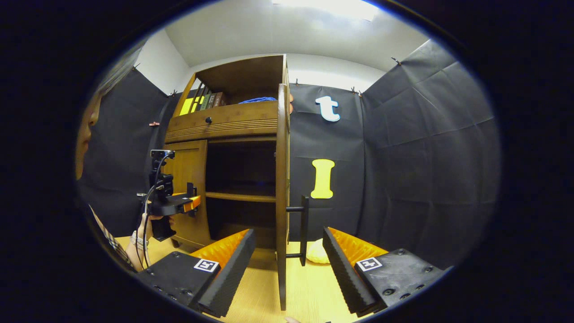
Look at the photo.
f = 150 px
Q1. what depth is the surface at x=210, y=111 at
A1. About 49.2cm.

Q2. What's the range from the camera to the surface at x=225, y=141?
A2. 47.9cm, roughly.

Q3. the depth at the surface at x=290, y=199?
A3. Its depth is about 97.3cm.

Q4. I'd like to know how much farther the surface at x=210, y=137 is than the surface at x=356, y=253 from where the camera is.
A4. By about 38.7cm.

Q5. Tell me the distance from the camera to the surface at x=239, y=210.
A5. Looks like 83.2cm.

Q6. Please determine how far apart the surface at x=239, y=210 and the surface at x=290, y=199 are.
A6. Looks like 36.1cm.

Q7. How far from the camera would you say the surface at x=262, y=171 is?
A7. Approximately 84.5cm.

